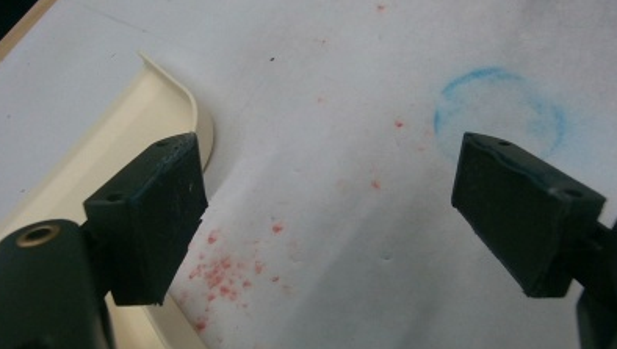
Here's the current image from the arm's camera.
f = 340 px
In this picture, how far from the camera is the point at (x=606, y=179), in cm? 11.2 centimeters from the camera.
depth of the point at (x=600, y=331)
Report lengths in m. It's roughly 0.057 meters from the lens.
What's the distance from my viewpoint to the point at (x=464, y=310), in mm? Roughly 111 millimeters from the viewpoint.
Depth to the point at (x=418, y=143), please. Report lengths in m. Its depth is about 0.140 meters.
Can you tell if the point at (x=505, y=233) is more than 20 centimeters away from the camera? no
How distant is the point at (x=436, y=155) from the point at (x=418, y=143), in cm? Around 0.9 centimeters, point to point.
